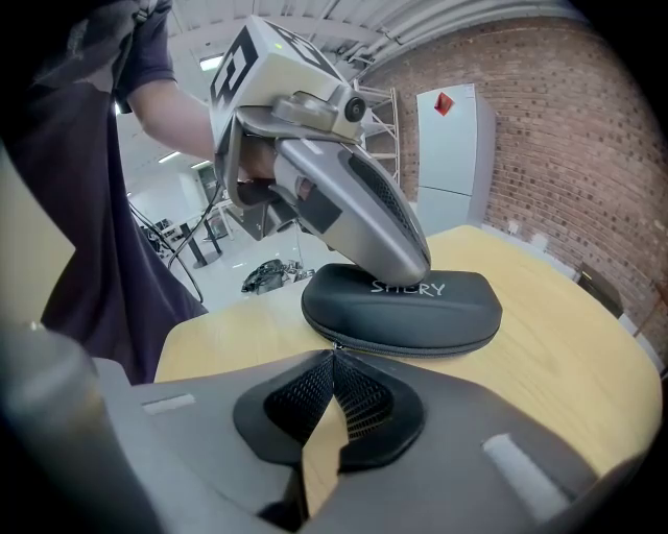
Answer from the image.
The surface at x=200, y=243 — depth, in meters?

2.987

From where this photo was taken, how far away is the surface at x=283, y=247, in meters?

2.173

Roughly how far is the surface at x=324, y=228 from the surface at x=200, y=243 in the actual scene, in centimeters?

429.3

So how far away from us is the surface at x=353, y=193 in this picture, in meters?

0.095

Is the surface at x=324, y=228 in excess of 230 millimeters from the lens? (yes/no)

No.

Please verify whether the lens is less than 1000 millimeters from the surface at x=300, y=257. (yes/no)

No.

